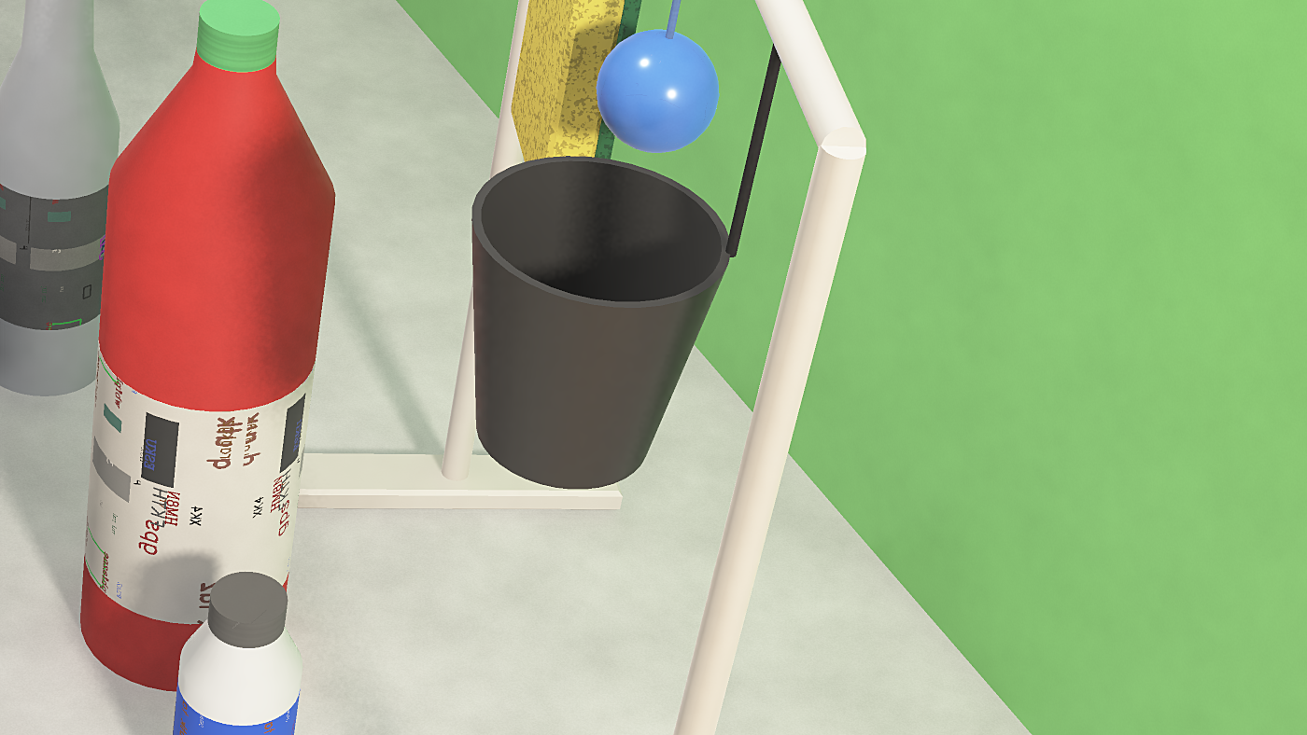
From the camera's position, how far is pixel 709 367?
143.6 centimetres

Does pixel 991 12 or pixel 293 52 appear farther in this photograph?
pixel 293 52

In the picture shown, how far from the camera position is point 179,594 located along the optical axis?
3.772 ft

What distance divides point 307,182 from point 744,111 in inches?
14.00

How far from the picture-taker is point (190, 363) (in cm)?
107.7

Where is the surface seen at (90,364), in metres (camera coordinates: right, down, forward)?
(-0.272, -0.002, 1.330)

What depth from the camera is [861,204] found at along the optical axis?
1294 millimetres

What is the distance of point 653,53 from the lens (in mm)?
943

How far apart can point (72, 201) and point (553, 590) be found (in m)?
0.284

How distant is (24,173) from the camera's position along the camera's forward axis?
4.097 feet

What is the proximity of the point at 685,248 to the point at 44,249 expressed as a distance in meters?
0.475

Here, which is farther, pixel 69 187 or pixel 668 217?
pixel 69 187

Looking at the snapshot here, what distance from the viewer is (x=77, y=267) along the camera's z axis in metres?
1.285

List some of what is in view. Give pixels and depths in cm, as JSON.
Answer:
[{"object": "cup", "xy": [575, 353], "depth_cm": 85.2}]

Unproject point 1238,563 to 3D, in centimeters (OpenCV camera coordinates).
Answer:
(23.6, 7.9, 111.2)

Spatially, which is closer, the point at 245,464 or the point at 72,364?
the point at 245,464

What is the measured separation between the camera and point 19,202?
4.130ft

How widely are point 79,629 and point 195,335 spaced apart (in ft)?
0.652
